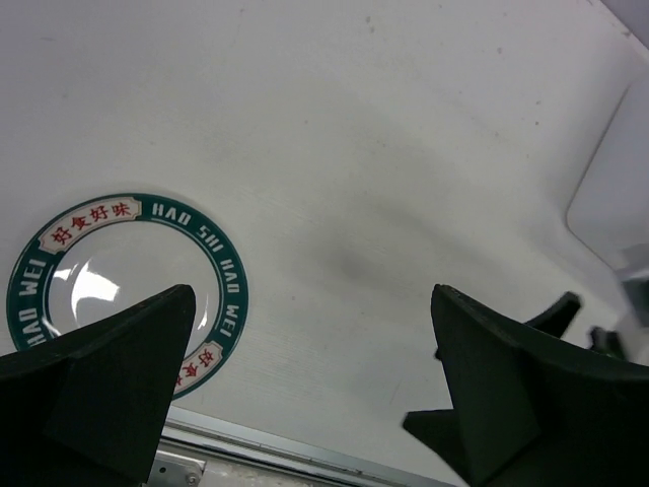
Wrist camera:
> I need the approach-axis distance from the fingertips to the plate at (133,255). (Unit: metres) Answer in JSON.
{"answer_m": 0.145}
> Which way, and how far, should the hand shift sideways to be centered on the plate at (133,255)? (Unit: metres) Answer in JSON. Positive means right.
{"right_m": -0.174}
